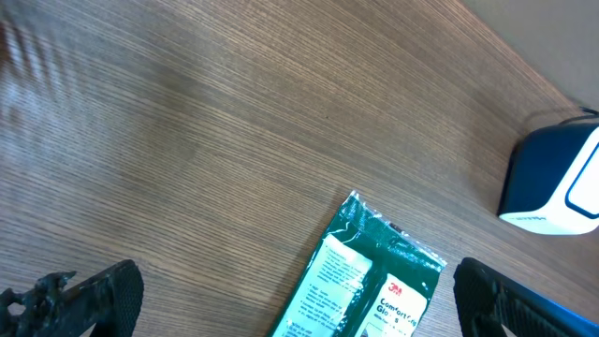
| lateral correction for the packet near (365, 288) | 60 mm right |
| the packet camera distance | 274 mm |
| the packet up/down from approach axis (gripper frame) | 145 mm down |
